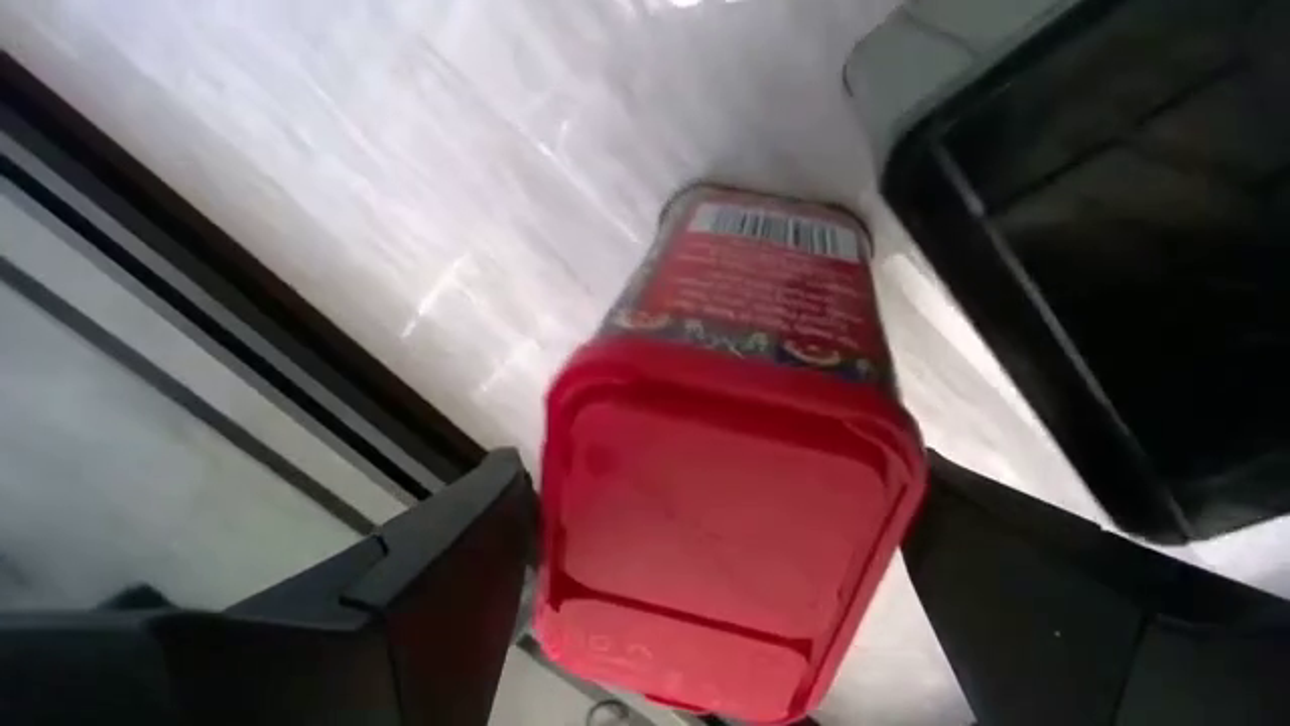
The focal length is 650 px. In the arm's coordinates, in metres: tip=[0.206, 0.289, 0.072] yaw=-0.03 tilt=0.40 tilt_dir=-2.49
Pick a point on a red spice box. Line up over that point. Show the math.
Red spice box: pixel (730, 515)
Going straight down, the gripper lands at: (710, 485)
Error right in the picture ≈ 0.007 m
Error up in the picture ≈ 0.014 m (as if seen from straight overhead; perspective puts the point's pixel below the landing spot)
Picture right, in the arm's axes = (cos(yaw), sin(yaw)) = (cos(-0.03), sin(-0.03)) = (1.000, -0.030)
Picture up, in the arm's axes = (-sin(yaw), cos(yaw)) = (0.030, 1.000)
Move = error right × picture right + error up × picture up = 0.007 × (1.000, -0.030) + 0.014 × (0.030, 1.000) = (0.007, 0.014) m
Target = tip + move = (0.206, 0.289) + (0.007, 0.014) = (0.213, 0.303) m
Distance to move = √(0.007² + 0.014²) = 0.016 m
Lined up already (within 0.02 m)? 0.016 < 0.02, so yes
